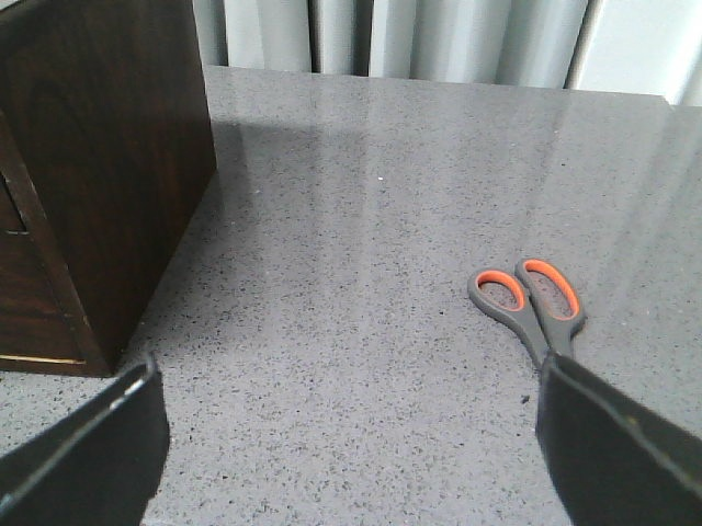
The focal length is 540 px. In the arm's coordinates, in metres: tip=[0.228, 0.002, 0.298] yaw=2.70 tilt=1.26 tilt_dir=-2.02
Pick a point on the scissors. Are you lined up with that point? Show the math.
Scissors: at (532, 298)
Spot straight below the gripper: below the picture
Error right in the picture ~ 0.133 m
Error up in the picture ~ 0.210 m
Picture right, in the arm's axes = (cos(yaw), sin(yaw)) = (cos(2.70), sin(2.70)) = (-0.904, 0.427)
Picture up, in the arm's axes = (-sin(yaw), cos(yaw)) = (-0.427, -0.904)
Move = error right * picture right + error up * picture up = 0.133 * (-0.904, 0.427) + 0.210 * (-0.427, -0.904) = (-0.210, -0.133) m
Goal = tip + move = (0.228, 0.002) + (-0.210, -0.133) = (0.018, -0.131) m
Distance to move = sqrt((-0.210)**2 + (-0.133)**2) = 0.249 m
Lined up (within 0.02 m)? 0.249 >= 0.02, so no
